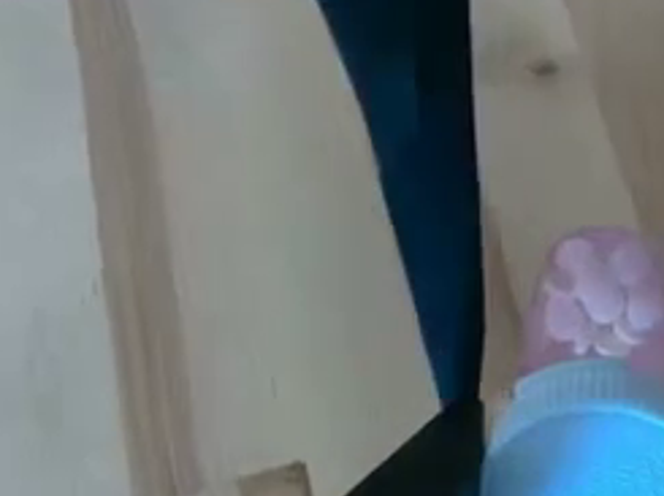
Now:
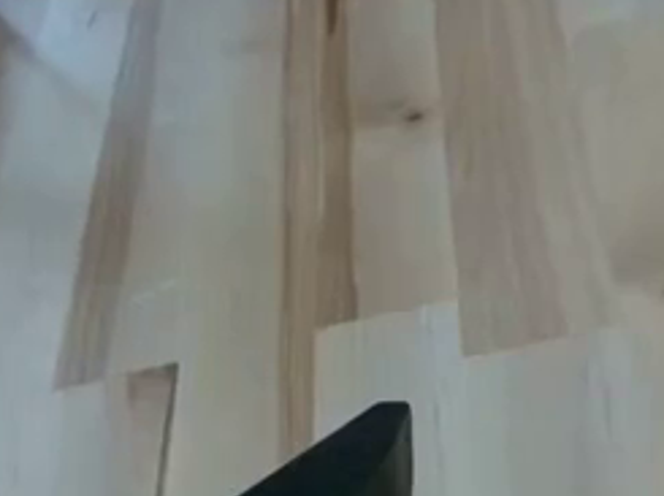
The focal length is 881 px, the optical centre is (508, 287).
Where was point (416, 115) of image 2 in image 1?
[547, 67]
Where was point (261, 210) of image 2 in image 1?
[356, 224]
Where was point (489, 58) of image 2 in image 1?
out of view
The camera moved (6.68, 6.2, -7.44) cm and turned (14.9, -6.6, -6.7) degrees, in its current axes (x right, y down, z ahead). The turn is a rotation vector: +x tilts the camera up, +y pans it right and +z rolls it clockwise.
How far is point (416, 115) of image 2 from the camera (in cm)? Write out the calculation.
Same point in image 1: (547, 67)
Lens distortion: small
Corrected for the turn = (547, 67) rotated by (-14.9, 6.6, 6.7) degrees = (659, 311)
Parallax in x = 659 - 416 = 243 px
Pixels from centre = 659 - 508 = 151 px
Depth = (focal length * move right - pixels from centre * move ahead) / parallax = (881 * 6.68 - 151 * (-7.44)) / 243 = (5885.08 - (-1123.44)) / 243 = 7008.52 / 243 = 28.8 cm
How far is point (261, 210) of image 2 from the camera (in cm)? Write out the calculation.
Same point in image 1: (356, 224)
Lens distortion: small
Corrected for the turn = (356, 224) rotated by (-14.9, 6.6, 6.7) degrees = (453, 443)
Parallax in y = 443 - 210 = 233 px
Pixels from centre = 443 - 287 = 156 px
Depth = (focal length * move down - pixels from centre * move ahead) / parallax = (881 * 6.2 - 156 * (-7.44)) / 233 = (5462.2 - (-1160.64)) / 233 = 6622.84 / 233 = 28.4 cm
